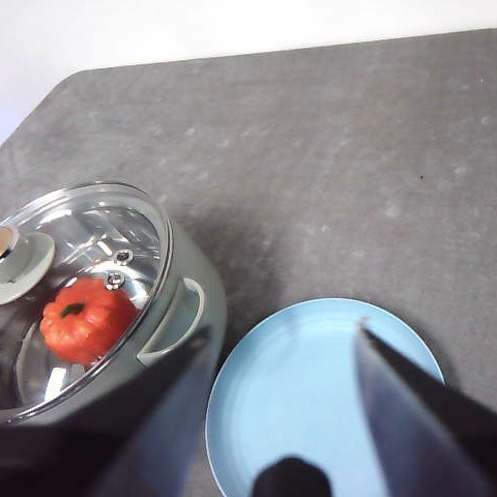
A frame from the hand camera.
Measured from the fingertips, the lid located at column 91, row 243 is 16 in away.
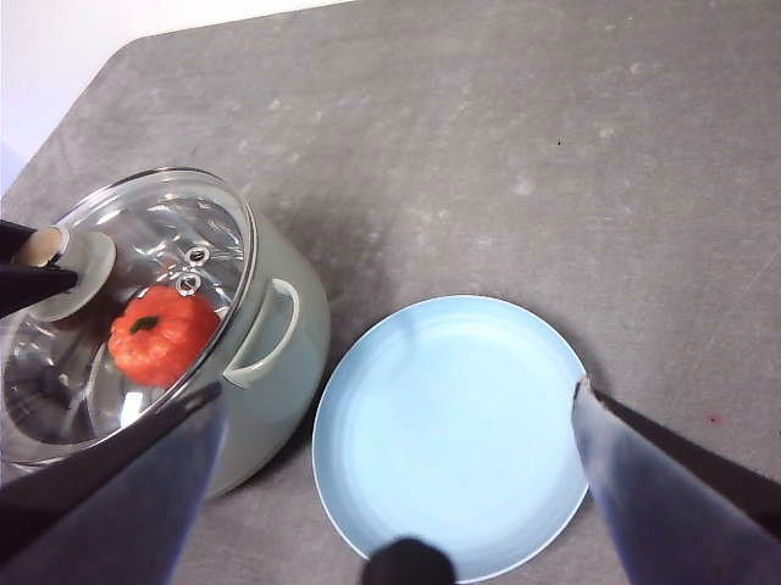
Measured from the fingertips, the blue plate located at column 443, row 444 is 11 in away.
